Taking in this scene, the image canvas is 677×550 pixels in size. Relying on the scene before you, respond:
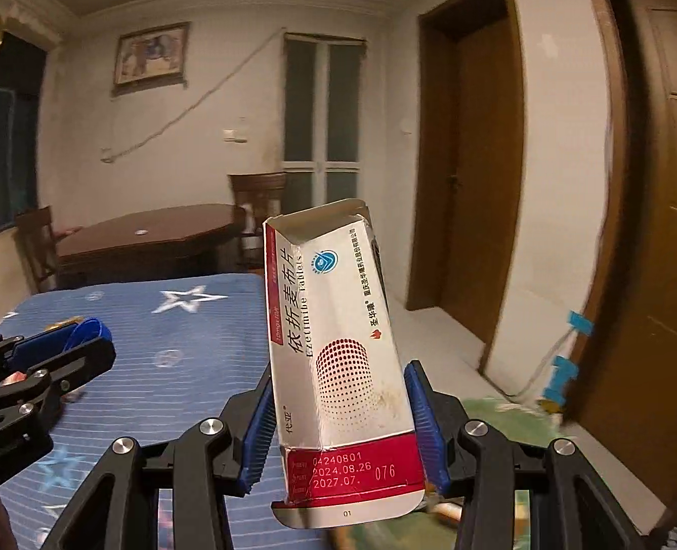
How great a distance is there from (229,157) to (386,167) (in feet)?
4.047

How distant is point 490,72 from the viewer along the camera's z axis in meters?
1.432

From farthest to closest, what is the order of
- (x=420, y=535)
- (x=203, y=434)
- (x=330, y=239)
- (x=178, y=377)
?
1. (x=178, y=377)
2. (x=420, y=535)
3. (x=330, y=239)
4. (x=203, y=434)

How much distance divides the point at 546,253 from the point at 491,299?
71.2cm

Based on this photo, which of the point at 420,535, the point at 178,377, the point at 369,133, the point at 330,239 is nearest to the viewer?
the point at 330,239

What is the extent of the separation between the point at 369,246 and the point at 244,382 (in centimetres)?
29.4

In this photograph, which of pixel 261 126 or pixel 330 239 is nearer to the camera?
pixel 330 239

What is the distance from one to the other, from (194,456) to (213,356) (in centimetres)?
38.6

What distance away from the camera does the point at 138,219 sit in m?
1.578

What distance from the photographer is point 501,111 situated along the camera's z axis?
1.441 m

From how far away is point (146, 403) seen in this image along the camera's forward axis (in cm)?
30.8

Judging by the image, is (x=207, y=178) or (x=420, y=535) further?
(x=207, y=178)

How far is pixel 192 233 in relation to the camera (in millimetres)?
1191

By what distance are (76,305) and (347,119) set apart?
2.355 m

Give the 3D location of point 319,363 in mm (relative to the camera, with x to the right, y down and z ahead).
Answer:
(-8, 35, 120)

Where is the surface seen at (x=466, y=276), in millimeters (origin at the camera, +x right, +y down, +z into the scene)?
(858, 2, 1974)

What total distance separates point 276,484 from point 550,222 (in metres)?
1.290

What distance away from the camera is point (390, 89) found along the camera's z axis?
2.161 meters

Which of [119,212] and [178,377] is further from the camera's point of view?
[119,212]

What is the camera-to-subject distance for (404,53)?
188.5 cm

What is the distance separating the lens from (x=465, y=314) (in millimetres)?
2011

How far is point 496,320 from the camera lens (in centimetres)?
139.9

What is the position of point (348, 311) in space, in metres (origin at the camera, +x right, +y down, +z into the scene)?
(0.004, 0.015, 0.129)
